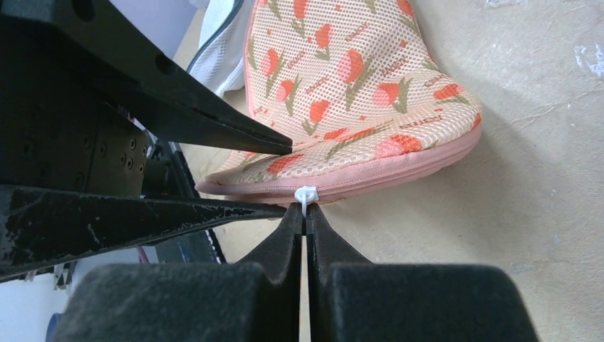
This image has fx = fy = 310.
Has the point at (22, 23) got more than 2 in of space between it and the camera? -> yes
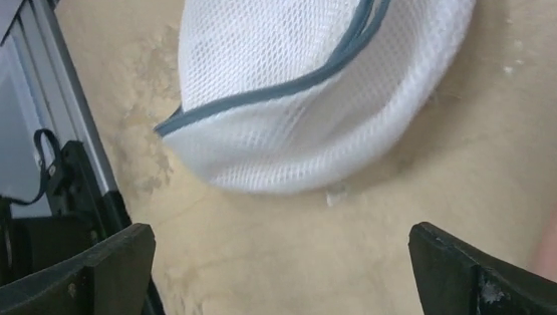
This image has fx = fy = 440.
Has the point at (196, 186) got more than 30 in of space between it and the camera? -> no
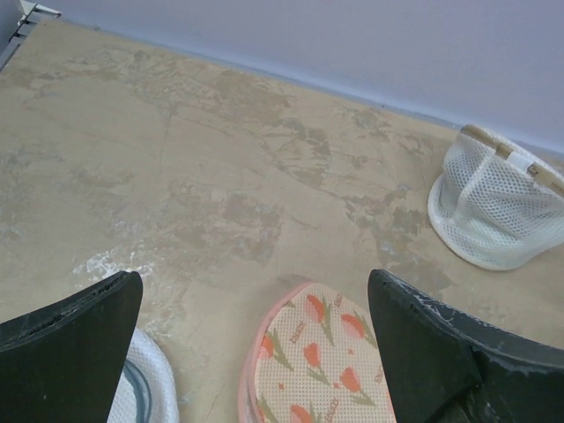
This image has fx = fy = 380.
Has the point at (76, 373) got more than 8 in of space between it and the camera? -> no
